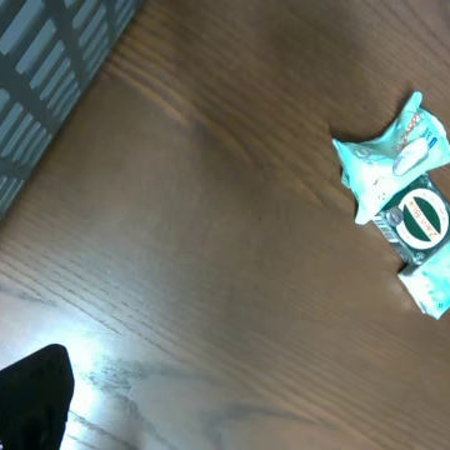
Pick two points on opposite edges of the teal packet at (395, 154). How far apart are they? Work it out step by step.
True size: about 10.6 cm
Edges: (344, 184), (443, 127)
Size in pixels = sqrt((443 - 344)^2 + (184 - 127)^2) = 114 px
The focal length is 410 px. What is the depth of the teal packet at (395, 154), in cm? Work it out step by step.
Distance = focal length * true size / size in pixels = 410 * 10.6 / 114 = 38.1 cm
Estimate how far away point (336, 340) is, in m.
0.382
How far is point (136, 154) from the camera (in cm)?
33.9
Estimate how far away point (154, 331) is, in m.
0.342
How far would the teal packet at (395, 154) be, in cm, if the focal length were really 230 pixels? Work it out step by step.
Distance = focal length * true size / size in pixels = 230 * 10.6 / 114 = 21.4 cm
